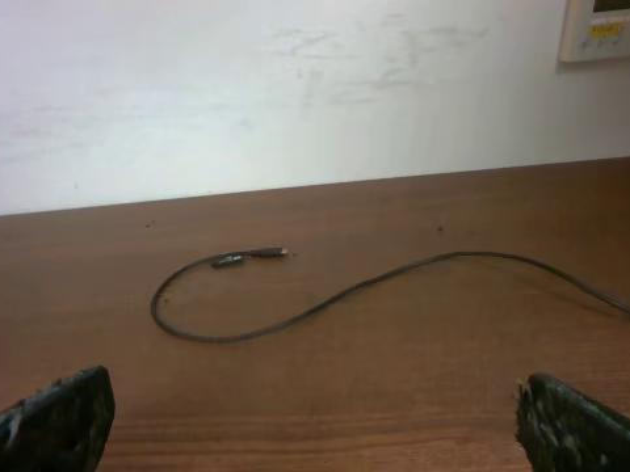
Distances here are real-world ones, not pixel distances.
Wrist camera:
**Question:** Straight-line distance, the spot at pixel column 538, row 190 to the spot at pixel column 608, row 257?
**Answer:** 16.0 centimetres

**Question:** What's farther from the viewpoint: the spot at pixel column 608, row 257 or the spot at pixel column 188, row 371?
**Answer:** The spot at pixel column 608, row 257

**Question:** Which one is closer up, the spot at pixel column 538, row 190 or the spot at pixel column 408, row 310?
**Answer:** The spot at pixel column 408, row 310

